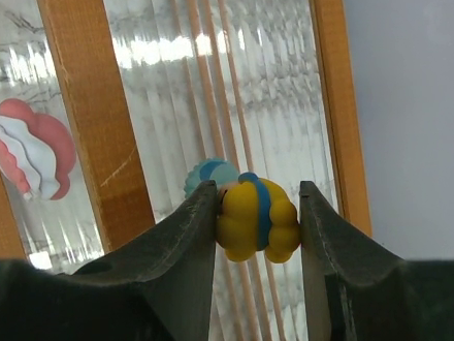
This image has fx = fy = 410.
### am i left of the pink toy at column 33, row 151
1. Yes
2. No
2. No

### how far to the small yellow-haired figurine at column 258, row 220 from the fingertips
1.9 cm.

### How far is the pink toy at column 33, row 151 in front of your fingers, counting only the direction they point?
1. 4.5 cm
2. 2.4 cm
1. 4.5 cm

